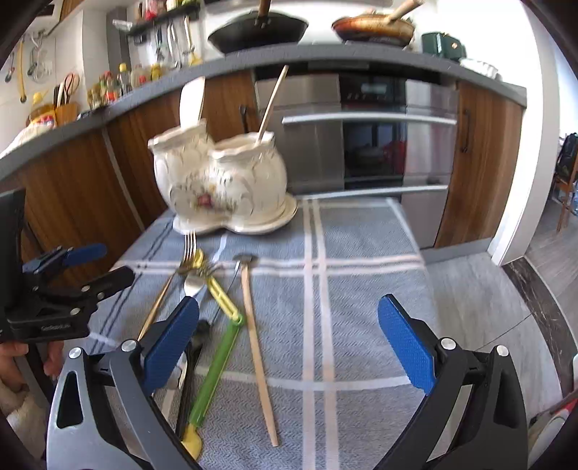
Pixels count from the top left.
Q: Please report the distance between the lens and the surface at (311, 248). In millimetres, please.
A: 255 mm.
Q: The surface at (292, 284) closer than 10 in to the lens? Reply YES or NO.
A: YES.
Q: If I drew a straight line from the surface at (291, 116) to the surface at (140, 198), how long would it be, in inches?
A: 20.6 in.
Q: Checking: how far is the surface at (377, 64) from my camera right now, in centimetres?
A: 43.7 cm.
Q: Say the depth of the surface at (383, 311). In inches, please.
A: 4.0 in.
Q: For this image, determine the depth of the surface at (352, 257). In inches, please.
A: 9.3 in.
